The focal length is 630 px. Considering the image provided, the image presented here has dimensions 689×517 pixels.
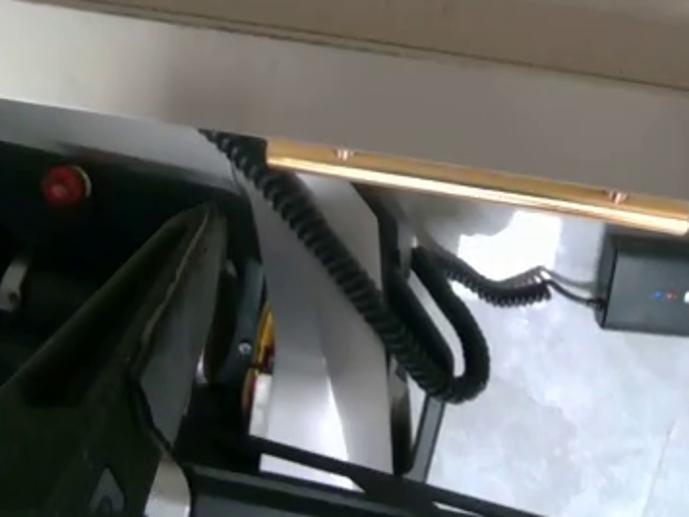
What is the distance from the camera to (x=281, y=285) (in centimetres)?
48.1

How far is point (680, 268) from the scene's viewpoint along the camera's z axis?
0.645 meters

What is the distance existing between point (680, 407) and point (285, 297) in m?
0.552

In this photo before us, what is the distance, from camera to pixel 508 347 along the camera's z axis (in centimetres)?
75.3

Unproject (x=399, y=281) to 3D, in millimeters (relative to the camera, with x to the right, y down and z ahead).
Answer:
(44, 18, 499)

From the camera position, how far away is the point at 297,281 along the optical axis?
1.567 feet

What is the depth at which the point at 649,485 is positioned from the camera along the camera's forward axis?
2.599 feet

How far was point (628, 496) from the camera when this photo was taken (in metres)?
0.805

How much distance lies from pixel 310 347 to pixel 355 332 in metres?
0.039

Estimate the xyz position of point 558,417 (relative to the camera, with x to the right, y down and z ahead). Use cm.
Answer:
(27.2, 20.2, 78.2)

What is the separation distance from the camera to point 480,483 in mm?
833

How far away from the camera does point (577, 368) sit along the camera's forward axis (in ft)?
2.464

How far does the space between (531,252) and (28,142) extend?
1.643 ft

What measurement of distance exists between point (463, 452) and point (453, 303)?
30.6 centimetres

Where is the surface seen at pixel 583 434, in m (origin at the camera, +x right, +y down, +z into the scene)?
(0.306, 0.226, 0.785)

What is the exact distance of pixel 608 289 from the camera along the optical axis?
0.669 meters

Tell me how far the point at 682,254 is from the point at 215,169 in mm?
496

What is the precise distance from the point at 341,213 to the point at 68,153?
0.188 m
